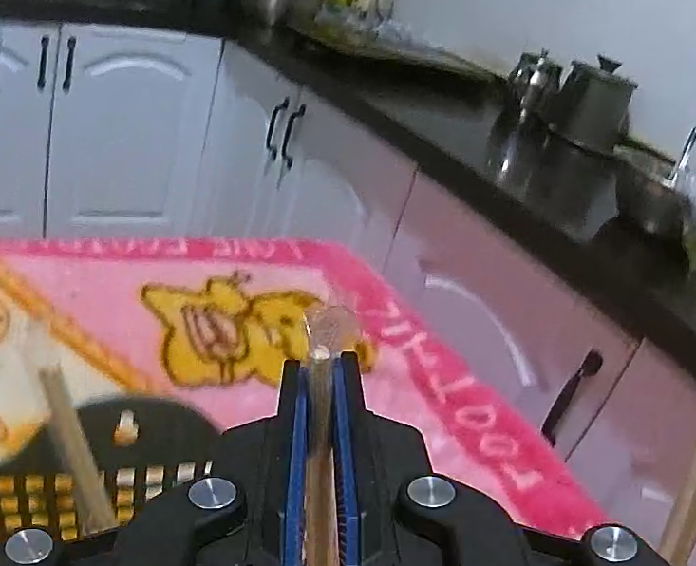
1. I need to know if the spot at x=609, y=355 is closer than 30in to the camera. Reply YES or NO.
YES
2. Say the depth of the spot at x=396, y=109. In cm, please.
roughly 83.0cm
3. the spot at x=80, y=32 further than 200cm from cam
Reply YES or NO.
NO
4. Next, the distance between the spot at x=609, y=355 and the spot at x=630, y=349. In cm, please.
roughly 2.6cm
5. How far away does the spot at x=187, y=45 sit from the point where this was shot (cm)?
roughly 130.4cm
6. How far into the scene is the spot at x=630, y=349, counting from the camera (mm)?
roughly 508mm
